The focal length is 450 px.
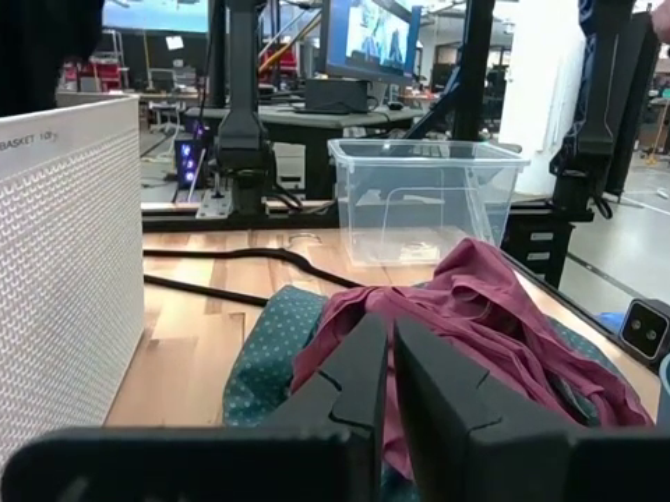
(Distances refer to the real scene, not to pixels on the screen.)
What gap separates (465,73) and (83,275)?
65.2 cm

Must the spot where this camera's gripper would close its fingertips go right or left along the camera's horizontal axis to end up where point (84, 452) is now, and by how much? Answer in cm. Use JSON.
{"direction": "left", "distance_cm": 3.3}

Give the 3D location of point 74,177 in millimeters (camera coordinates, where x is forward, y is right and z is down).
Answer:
(265, -151, -42)

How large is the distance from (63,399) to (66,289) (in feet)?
0.20

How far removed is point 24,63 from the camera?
37.0 centimetres

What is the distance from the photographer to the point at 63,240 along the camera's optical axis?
0.823ft

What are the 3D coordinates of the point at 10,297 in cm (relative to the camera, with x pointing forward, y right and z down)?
(19.7, -14.0, 2.0)

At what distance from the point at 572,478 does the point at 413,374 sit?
1.89 inches

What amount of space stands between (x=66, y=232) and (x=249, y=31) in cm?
49.8

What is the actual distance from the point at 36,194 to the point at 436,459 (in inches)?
8.91

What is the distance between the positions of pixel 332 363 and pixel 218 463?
0.146ft

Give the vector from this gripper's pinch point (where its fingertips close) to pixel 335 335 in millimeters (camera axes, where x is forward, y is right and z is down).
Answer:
(146, -13, 28)

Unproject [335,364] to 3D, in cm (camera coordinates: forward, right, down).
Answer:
(7.8, 0.0, 2.0)

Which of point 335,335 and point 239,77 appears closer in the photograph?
point 335,335

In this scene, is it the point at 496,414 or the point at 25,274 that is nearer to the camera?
the point at 496,414

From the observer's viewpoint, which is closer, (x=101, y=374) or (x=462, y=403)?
(x=462, y=403)

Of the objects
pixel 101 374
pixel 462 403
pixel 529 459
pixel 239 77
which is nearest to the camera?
pixel 529 459

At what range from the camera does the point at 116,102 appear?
33.5 centimetres

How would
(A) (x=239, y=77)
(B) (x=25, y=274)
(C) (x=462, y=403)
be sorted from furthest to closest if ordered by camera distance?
1. (A) (x=239, y=77)
2. (B) (x=25, y=274)
3. (C) (x=462, y=403)

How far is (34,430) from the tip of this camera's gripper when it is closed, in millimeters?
207

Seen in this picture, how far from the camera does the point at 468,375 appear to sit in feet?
0.24

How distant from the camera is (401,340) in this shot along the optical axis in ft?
0.31

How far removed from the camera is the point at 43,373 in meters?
0.23

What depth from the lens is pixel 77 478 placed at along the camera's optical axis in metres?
0.04

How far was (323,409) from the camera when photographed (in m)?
0.06

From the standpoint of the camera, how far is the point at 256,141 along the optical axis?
707 millimetres

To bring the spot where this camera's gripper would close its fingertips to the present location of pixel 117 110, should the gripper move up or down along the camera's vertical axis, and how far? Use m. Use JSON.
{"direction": "up", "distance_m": 0.127}
